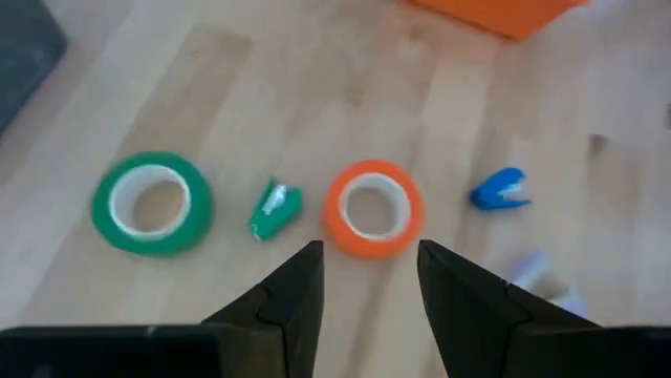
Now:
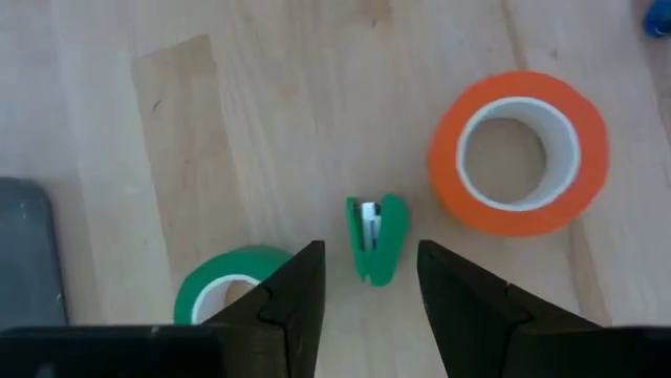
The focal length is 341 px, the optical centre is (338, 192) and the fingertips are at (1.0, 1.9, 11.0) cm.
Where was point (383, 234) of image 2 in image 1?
[280, 209]
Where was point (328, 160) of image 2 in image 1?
[274, 151]
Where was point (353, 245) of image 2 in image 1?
[257, 204]
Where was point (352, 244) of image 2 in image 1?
[257, 203]
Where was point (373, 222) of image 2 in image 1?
[280, 199]
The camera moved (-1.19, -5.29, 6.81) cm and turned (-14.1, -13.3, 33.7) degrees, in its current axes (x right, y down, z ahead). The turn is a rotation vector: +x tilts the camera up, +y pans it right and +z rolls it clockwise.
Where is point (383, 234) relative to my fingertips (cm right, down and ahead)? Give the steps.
Same point in image 1: (280, 209)
Lens distortion: small
Corrected for the turn = (280, 209) rotated by (14.1, 13.3, -33.7) degrees = (350, 136)
Shift in y = 136 − 234 = -98 px
Pixels from centre = 136 − 192 = -56 px
Depth = (focal length × move down − pixels from centre × move ahead) / shift = (341 × (-5.29) − (-56) × 6.81) / (-98) = (-1803.89 − (-381.36)) / (-98) = -1422.53 / (-98) = 14.5 cm
Right of the camera = (x − centre x) × depth / focal length = (383 − 338) × 14.5 / 341 = 1.9 cm
Down from the camera = (y − centre y) × depth / focal length = (234 − 192) × 14.5 / 341 = 1.8 cm
Offset = (right, down, depth) − fingertips = (1.9, 1.8, 14.5) − (1.0, 1.9, 11.0) = (0.9, -0.1, 3.5) cm
Between the fingers? no
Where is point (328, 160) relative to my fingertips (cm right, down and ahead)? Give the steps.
Same point in image 1: (274, 151)
Lens distortion: small
Corrected for the turn = (274, 151) rotated by (14.1, 13.3, -33.7) degrees = (312, 90)
Shift in y = 90 − 160 = -70 px
Pixels from centre = 90 − 192 = -102 px
Depth = (focal length × move down − pixels from centre × move ahead) / shift = (341 × (-5.29) − (-102) × 6.81) / (-70) = (-1803.89 − (-694.62)) / (-70) = -1109.27 / (-70) = 15.8 cm
Right of the camera = (x − centre x) × depth / focal length = (328 − 338) × 15.8 / 341 = -0.5 cm
Down from the camera = (y − centre y) × depth / focal length = (160 − 192) × 15.8 / 341 = -1.5 cm
Offset = (right, down, depth) − fingertips = (-0.5, -1.5, 15.8) − (1.0, 1.9, 11.0) = (-1.5, -3.4, 4.8) cm
Between the fingers? no
